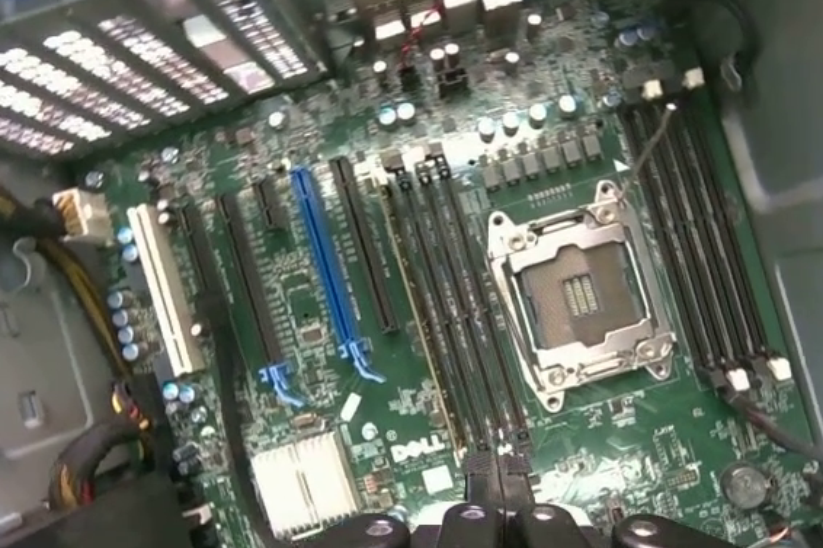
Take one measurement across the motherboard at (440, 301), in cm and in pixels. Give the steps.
Actual span ≈ 31.0 cm
Opposite edges: (160, 382), (747, 214)
Apparent span = √((747 − 160)² + (382 − 214)²) = 611 px
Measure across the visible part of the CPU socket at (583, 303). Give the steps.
Actual span ≈ 8.4 cm
Opposite edges: (556, 213), (605, 376)
Apparent span = √((605 − 556)² + (376 − 213)²) = 170 px
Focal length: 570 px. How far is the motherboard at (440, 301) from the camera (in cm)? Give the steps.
Depth = focal length × actual span ÷ apparent span = 570 × 31.0 ÷ 611 = 28.9 cm
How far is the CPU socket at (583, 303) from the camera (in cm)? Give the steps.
Depth = focal length × actual span ÷ apparent span = 570 × 8.4 ÷ 170 = 28.2 cm
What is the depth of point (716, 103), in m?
0.288
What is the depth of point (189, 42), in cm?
22.8
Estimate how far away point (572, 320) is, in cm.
28.5
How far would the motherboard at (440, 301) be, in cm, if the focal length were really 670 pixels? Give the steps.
Depth = focal length × actual span ÷ apparent span = 670 × 31.0 ÷ 611 = 34.0 cm
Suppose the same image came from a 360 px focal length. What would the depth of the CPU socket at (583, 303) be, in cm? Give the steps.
Depth = focal length × actual span ÷ apparent span = 360 × 8.4 ÷ 170 = 17.8 cm
